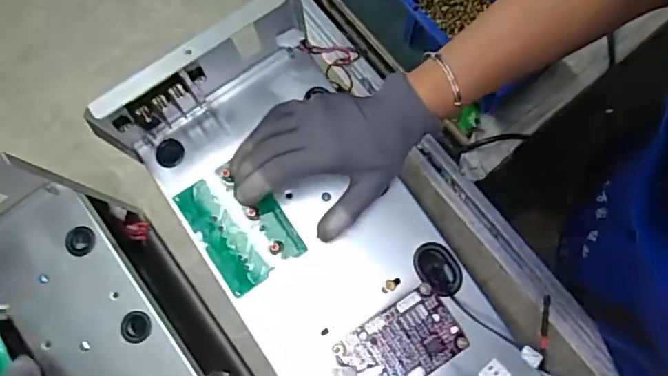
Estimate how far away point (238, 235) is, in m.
0.442
